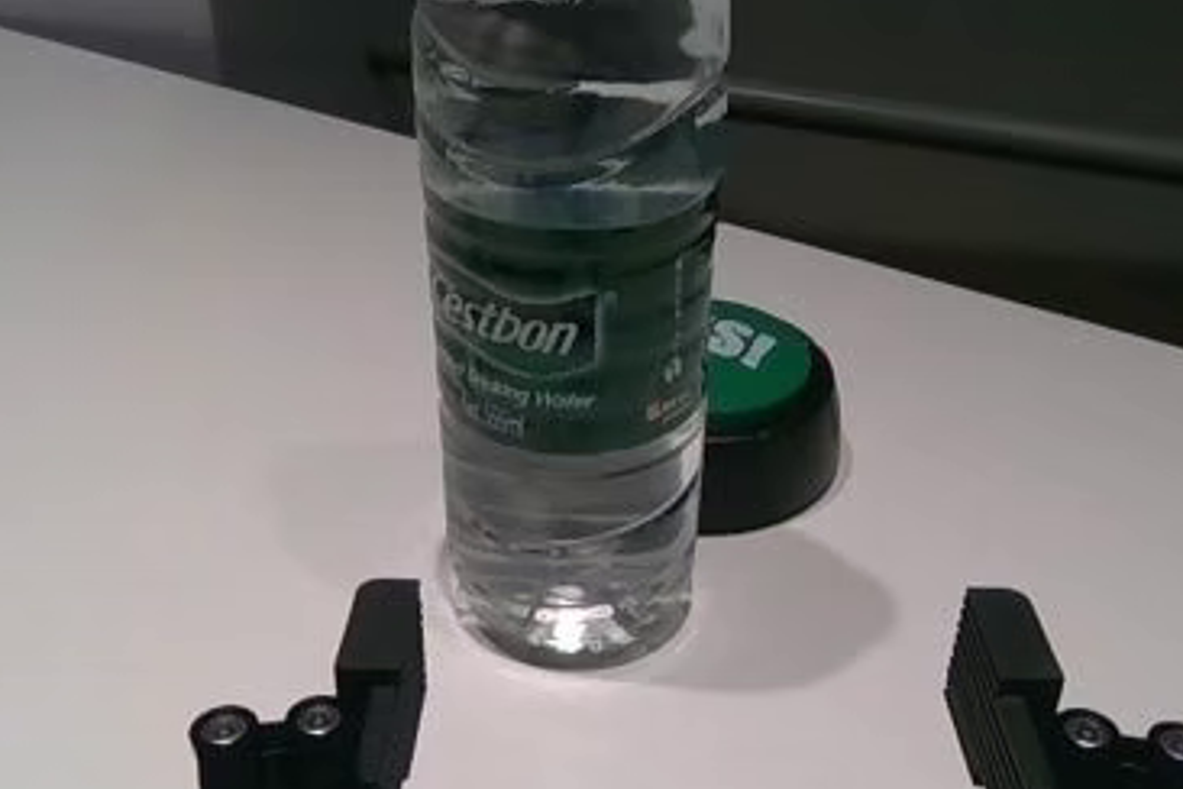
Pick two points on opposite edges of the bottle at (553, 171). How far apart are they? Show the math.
Real size ≈ 5.8 cm
Edges: (421, 171), (719, 171)
Size in pixels = 719 − 421 = 298 px
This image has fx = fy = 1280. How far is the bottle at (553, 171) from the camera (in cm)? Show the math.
Depth = focal length × real size / size in pixels = 1280 × 5.8 / 298 = 24.9 cm
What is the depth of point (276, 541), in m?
0.354
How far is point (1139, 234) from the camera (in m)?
0.932
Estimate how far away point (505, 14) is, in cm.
22.4
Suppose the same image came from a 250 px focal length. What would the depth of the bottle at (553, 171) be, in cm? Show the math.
Depth = focal length × real size / size in pixels = 250 × 5.8 / 298 = 4.9 cm
